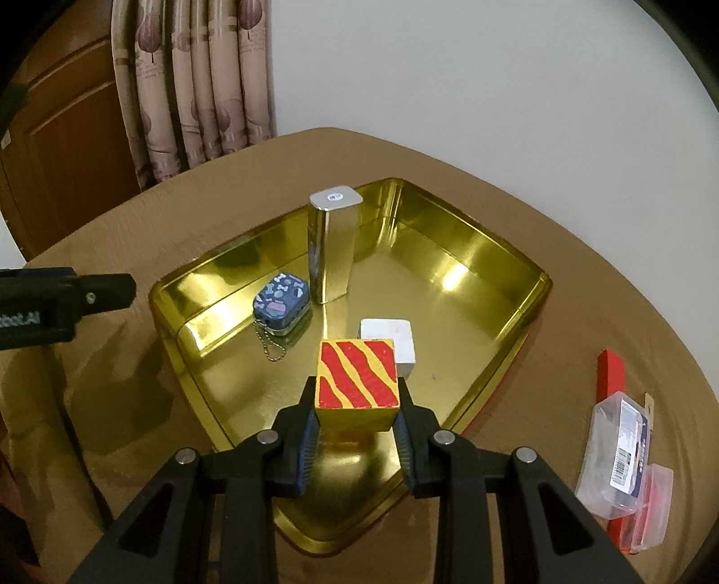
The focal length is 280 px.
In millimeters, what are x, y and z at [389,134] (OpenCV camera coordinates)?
(61, -349, 506)

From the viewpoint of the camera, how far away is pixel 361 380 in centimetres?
9.8

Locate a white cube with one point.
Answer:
(402, 339)

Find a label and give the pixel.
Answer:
(623,454)

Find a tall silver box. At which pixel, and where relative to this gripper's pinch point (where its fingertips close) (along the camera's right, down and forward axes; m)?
(335, 247), offset (-0.018, -0.072, 0.054)

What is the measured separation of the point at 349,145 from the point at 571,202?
43.3 centimetres

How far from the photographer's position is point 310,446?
0.080m

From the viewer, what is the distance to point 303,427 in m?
0.080

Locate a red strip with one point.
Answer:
[610, 373]

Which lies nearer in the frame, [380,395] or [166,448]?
[380,395]

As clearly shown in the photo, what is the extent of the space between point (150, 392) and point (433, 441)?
248 millimetres

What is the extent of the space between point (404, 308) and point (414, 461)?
172 mm

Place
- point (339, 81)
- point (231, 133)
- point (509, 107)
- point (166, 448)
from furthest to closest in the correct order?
1. point (231, 133)
2. point (339, 81)
3. point (509, 107)
4. point (166, 448)

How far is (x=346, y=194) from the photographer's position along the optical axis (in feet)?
0.552

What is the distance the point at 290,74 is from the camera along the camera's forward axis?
21.97 inches

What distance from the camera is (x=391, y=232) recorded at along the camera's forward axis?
0.290 meters

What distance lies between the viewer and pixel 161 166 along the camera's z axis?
527 millimetres

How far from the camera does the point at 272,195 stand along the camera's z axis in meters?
0.378

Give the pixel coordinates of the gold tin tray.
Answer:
(508, 252)

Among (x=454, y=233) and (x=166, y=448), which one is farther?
(x=454, y=233)

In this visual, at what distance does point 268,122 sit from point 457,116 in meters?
0.598

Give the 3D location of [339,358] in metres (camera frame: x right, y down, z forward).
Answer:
(-0.008, 0.022, 0.104)

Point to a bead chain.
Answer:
[269, 345]
